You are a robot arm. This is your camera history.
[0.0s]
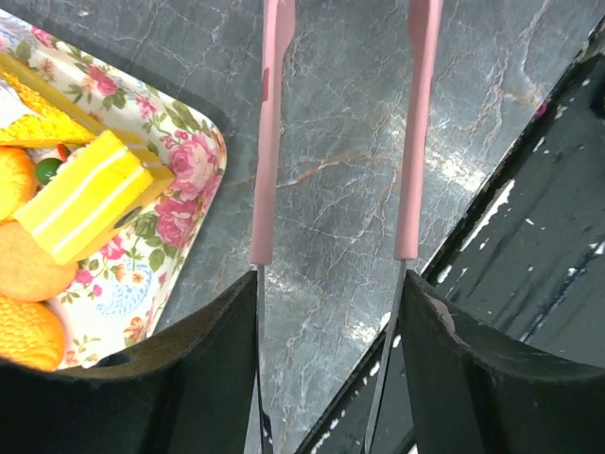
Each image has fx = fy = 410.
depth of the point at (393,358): 0.227 meters
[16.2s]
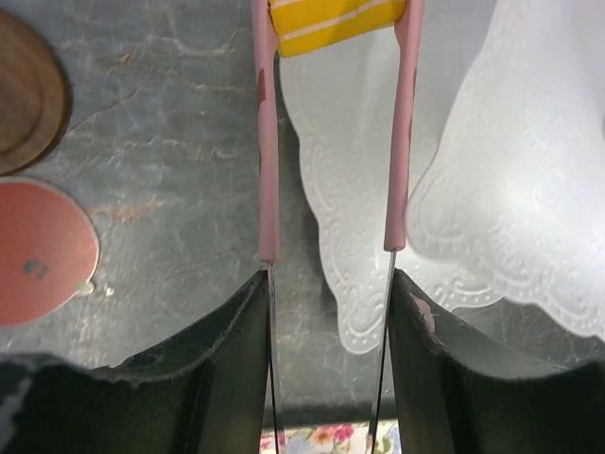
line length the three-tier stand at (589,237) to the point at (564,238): 0.015 meters
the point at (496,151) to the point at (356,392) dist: 0.230 meters
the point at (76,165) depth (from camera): 0.244 meters
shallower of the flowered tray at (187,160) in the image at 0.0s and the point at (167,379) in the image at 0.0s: The point at (167,379) in the image at 0.0s
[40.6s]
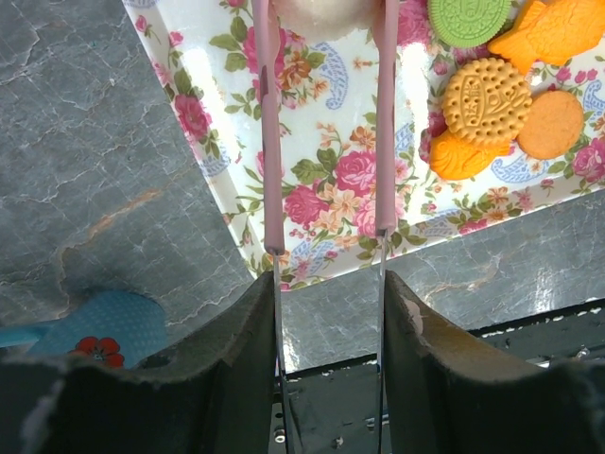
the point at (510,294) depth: 0.304 meters
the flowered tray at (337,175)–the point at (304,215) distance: 0.033 meters
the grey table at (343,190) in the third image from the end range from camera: 0.219 meters
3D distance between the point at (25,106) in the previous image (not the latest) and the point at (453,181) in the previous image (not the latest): 0.226 meters
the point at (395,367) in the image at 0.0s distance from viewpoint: 0.228 meters
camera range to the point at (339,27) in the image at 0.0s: 0.208 meters
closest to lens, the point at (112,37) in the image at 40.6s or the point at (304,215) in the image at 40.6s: The point at (112,37) in the image at 40.6s
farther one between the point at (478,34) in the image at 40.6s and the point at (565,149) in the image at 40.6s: The point at (565,149) in the image at 40.6s
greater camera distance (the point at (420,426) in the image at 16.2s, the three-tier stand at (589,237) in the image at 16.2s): The three-tier stand at (589,237) in the image at 16.2s
